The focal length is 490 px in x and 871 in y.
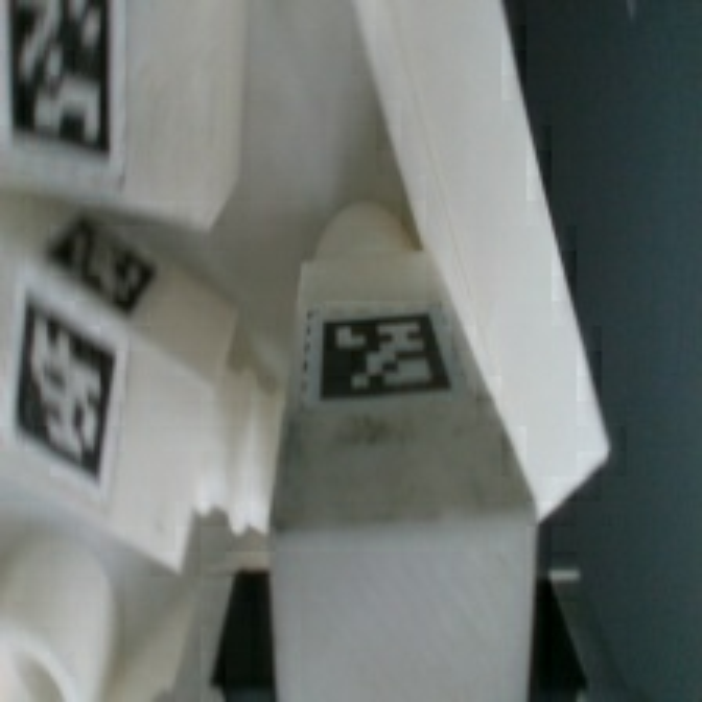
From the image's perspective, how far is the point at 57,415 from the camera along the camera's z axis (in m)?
0.115

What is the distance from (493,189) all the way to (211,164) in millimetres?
62

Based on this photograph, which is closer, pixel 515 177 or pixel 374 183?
pixel 515 177

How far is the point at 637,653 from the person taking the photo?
174 mm

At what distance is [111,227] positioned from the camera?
13.3 centimetres

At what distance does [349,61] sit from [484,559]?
0.089 m

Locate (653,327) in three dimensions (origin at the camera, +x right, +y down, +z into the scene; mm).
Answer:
(89, -3, 149)

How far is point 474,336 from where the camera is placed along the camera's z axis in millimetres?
119

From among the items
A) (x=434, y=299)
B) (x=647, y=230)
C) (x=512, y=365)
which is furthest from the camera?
(x=647, y=230)

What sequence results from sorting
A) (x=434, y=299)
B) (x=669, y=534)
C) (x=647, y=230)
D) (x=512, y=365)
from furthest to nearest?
(x=669, y=534) → (x=647, y=230) → (x=512, y=365) → (x=434, y=299)

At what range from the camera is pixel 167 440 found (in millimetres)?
117

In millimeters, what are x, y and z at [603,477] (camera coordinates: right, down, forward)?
(79, 24, 159)

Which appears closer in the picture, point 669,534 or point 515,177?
point 515,177

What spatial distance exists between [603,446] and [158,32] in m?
0.116

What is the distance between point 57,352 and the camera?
0.368ft

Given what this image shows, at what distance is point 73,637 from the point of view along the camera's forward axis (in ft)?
0.476

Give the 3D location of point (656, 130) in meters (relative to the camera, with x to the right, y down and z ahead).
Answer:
(0.083, -0.034, 0.137)

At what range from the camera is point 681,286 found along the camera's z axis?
0.482 ft

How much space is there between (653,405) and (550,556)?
41mm

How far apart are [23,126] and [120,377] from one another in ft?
0.114

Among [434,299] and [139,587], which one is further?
[139,587]

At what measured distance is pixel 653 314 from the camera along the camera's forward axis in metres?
0.148
